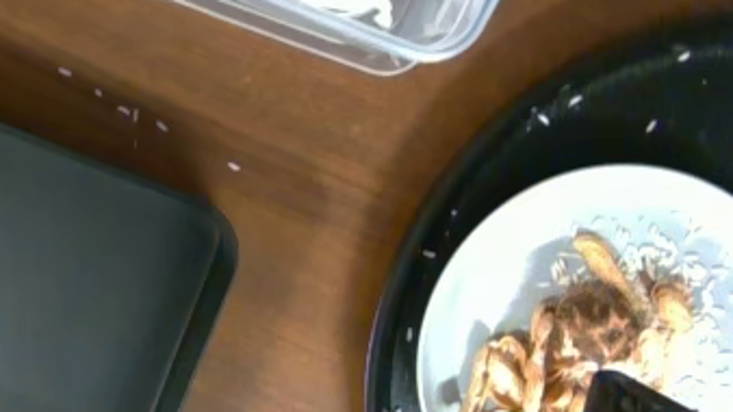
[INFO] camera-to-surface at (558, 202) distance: 35.8 cm
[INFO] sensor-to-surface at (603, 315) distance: 36.2 cm
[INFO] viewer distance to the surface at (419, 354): 35.1 cm
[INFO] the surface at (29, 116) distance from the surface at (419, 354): 22.2 cm
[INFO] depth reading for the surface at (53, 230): 32.6 cm
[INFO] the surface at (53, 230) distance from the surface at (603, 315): 26.8 cm
